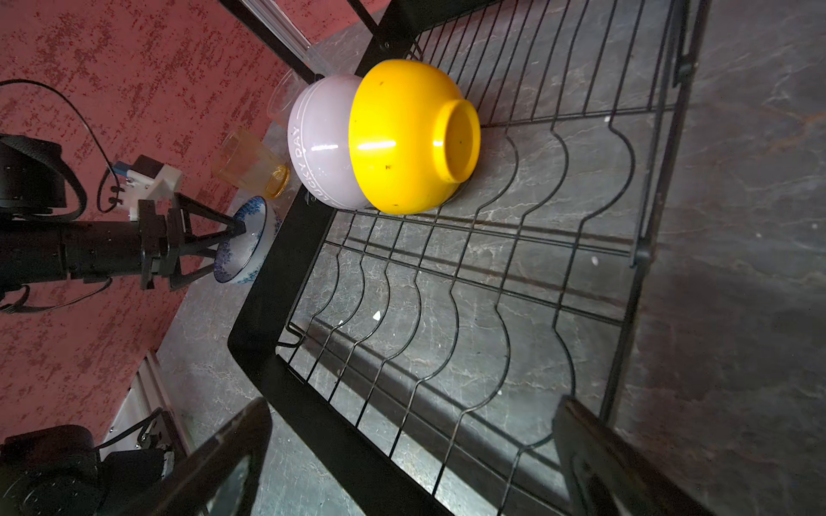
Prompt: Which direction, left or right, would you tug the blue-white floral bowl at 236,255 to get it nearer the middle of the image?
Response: right

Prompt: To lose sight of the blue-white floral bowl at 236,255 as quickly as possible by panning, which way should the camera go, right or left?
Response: right

